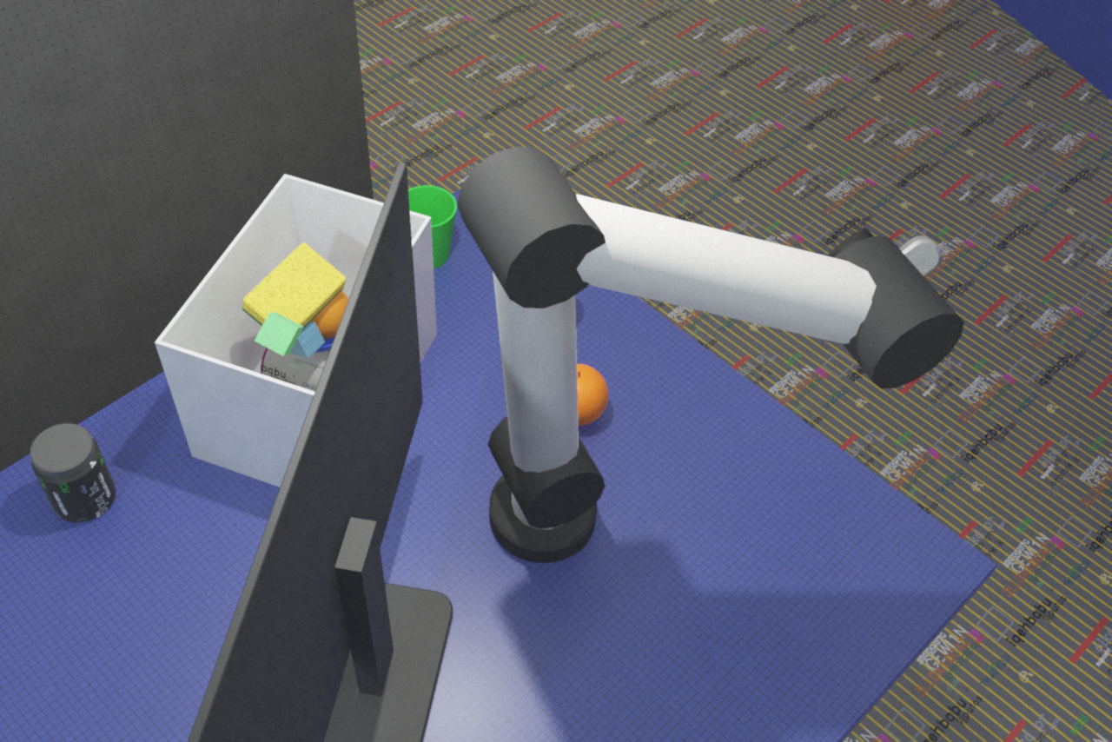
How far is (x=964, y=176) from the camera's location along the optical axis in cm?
331.3

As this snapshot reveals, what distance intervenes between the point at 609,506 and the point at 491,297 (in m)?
0.38

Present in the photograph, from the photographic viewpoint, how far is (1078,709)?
2.35 meters

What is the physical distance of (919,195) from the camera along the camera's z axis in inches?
128.30

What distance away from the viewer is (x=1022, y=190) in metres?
3.29

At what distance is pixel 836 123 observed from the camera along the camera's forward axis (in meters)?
3.43

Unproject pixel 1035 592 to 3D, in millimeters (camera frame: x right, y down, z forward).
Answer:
(983, 454, 2513)

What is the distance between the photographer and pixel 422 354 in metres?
1.64

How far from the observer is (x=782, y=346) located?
290.4cm

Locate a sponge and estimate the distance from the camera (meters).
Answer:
(295, 288), 1.466 meters

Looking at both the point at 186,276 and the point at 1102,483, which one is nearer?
the point at 186,276

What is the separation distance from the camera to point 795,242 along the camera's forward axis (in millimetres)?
3125

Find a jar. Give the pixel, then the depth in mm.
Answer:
[72,473], 1388 mm

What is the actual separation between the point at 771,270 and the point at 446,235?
0.70 metres

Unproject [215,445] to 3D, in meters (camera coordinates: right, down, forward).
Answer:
(-0.414, 0.090, 1.485)

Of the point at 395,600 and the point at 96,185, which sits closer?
the point at 395,600

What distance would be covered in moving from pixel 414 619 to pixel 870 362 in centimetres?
59.8

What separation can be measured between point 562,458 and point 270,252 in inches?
19.52

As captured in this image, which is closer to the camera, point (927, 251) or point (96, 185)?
point (927, 251)
